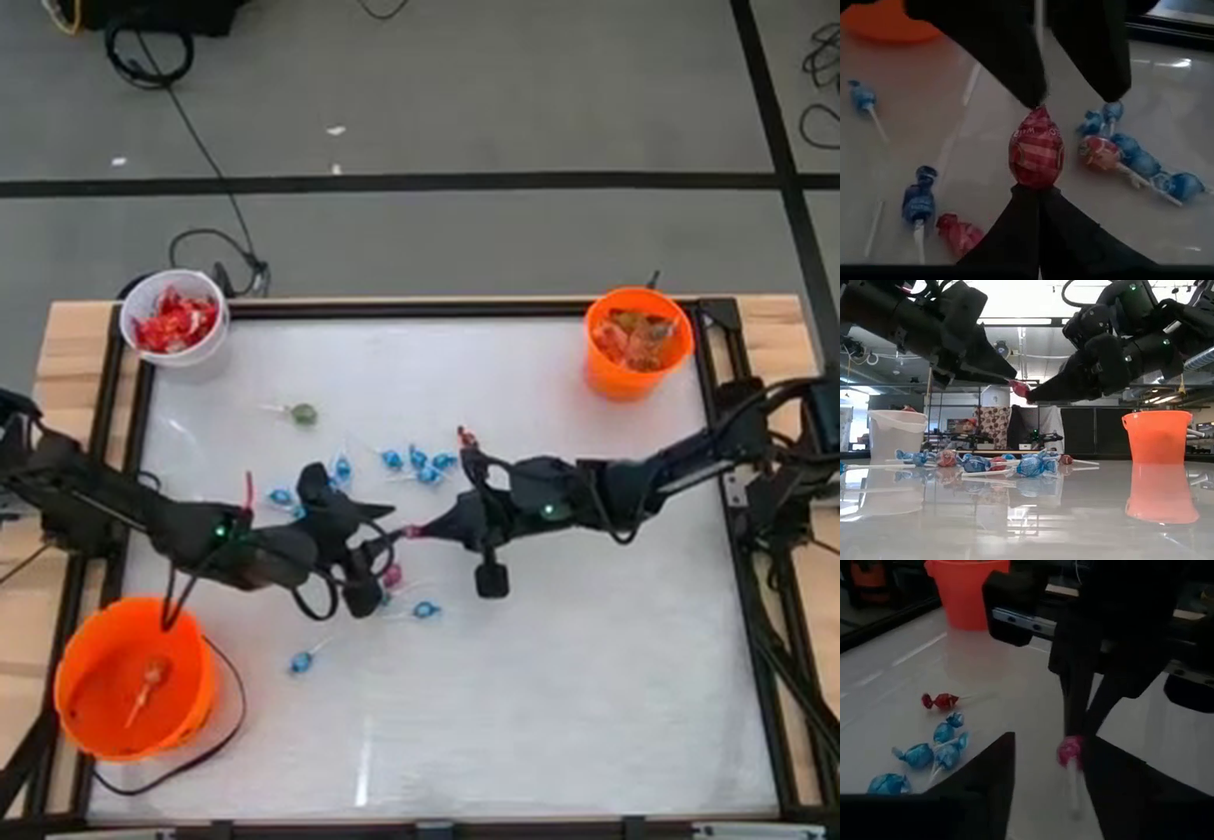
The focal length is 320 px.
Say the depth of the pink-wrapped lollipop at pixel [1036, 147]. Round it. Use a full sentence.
The pink-wrapped lollipop at pixel [1036, 147] lies at roughly 11 centimeters from the camera.
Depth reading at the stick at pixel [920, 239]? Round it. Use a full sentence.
The distance from the camera to the stick at pixel [920, 239] is 19 centimeters.
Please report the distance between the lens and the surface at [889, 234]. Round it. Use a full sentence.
The camera is separated from the surface at [889, 234] by 19 centimeters.
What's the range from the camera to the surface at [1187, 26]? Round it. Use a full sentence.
The distance from the camera to the surface at [1187, 26] is 52 centimeters.
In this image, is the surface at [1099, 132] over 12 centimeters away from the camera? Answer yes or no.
Yes.
